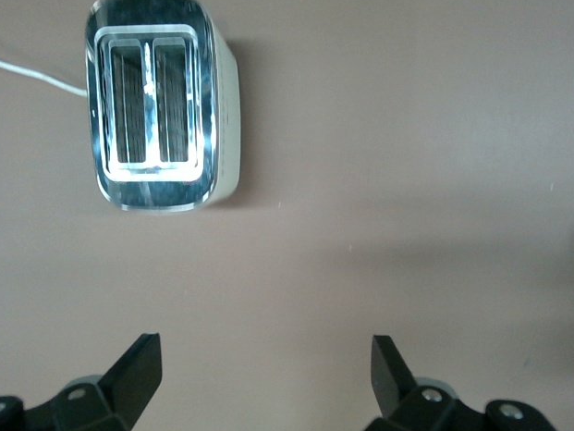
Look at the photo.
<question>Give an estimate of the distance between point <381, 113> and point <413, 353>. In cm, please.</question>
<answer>41.8 centimeters</answer>
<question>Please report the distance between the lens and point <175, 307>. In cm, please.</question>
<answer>63.5 centimeters</answer>
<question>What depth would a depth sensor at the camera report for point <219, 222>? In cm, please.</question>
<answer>61.3 centimeters</answer>
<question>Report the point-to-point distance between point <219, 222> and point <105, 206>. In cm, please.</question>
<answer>20.1 centimeters</answer>
